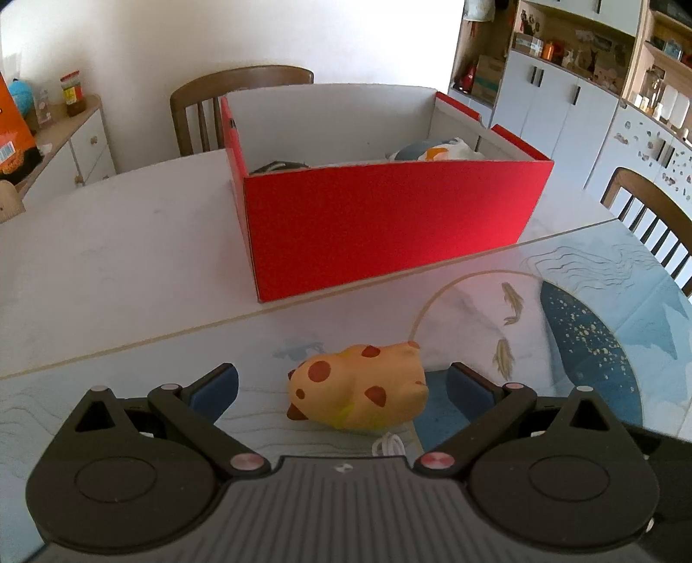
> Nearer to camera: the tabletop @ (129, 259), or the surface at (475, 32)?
The tabletop @ (129, 259) is closer.
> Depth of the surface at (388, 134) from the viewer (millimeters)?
Roughly 391 mm from the viewpoint.
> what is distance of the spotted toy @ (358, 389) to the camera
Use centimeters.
Roughly 15.4 cm from the viewpoint.
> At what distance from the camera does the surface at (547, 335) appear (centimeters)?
24.0 cm or so.
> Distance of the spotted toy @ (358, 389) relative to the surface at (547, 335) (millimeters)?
It's about 192 mm.
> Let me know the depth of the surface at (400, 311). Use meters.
Roughly 0.247 m from the viewpoint.
